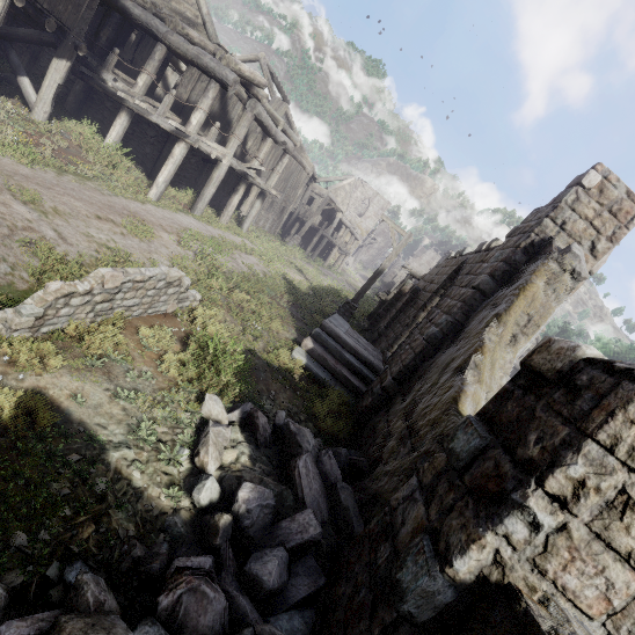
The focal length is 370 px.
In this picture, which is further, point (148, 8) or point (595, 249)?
point (148, 8)

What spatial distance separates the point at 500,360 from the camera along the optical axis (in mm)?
6039

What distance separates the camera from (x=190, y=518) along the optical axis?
12.9 feet

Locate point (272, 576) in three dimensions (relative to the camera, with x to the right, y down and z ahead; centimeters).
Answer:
(-43, 248, 347)

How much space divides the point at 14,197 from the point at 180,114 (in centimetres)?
985

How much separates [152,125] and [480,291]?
14.3 m

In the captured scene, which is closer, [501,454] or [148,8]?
[501,454]

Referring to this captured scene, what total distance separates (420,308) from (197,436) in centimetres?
1045

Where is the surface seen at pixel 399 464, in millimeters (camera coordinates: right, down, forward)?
(1126, 2036, 5117)

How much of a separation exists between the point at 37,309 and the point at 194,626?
377 cm

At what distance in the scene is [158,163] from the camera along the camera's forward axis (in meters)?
14.9

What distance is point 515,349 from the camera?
6.44 metres

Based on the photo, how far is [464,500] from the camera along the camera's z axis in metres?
2.87

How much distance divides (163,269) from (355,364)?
6.10 meters

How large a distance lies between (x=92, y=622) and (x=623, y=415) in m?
3.74

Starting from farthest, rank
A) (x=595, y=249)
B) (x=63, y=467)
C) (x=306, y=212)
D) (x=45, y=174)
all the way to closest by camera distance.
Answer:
(x=306, y=212)
(x=45, y=174)
(x=595, y=249)
(x=63, y=467)

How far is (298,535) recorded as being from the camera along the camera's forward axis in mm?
3982

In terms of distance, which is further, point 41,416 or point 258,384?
point 258,384

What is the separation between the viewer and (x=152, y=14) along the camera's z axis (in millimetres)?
12660

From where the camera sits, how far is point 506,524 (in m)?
2.40

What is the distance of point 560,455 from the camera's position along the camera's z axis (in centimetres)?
235

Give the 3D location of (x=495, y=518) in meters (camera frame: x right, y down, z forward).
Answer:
(1.17, 1.33, 2.45)

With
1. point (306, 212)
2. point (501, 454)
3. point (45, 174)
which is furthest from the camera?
point (306, 212)
